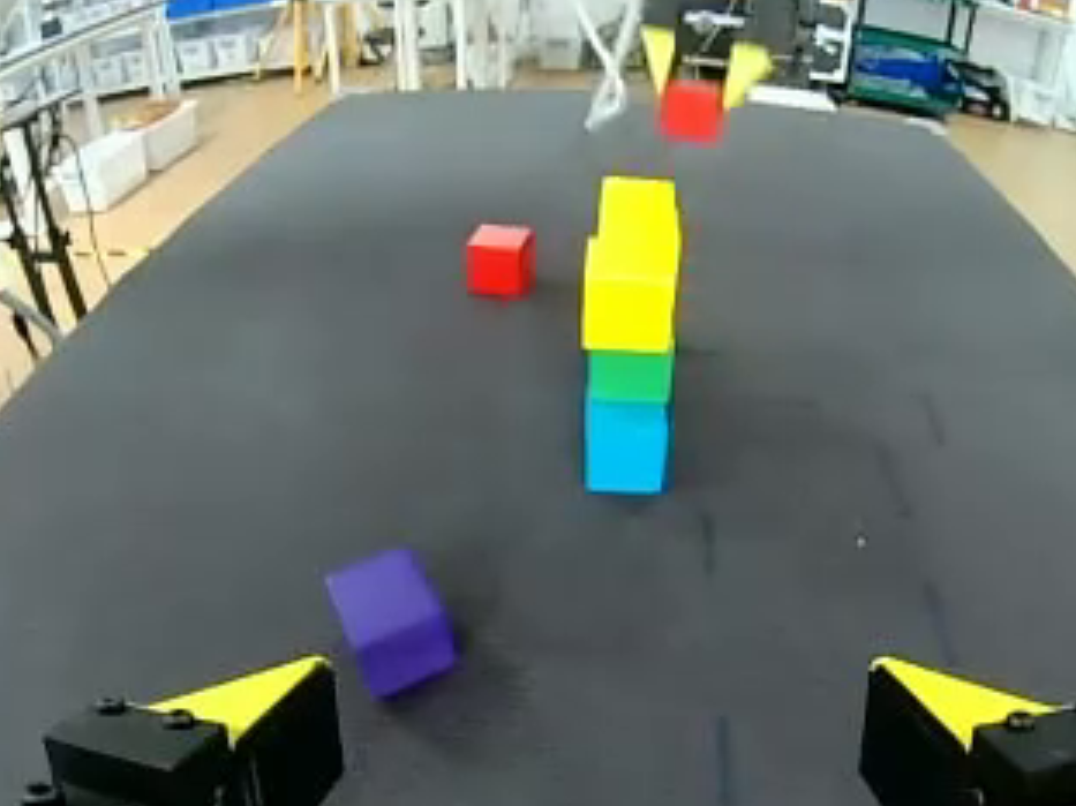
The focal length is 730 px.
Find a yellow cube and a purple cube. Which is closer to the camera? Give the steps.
Yellow cube: at (624, 281), depth ≈ 24.0 cm
Purple cube: at (392, 620), depth ≈ 19.5 cm
Depths: 19.5 < 24.0
Closer to the camera: purple cube
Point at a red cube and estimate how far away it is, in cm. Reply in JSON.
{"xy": [503, 250], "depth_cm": 38.0}
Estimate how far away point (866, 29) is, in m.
3.343
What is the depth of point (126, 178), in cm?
241.8
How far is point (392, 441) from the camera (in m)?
0.298
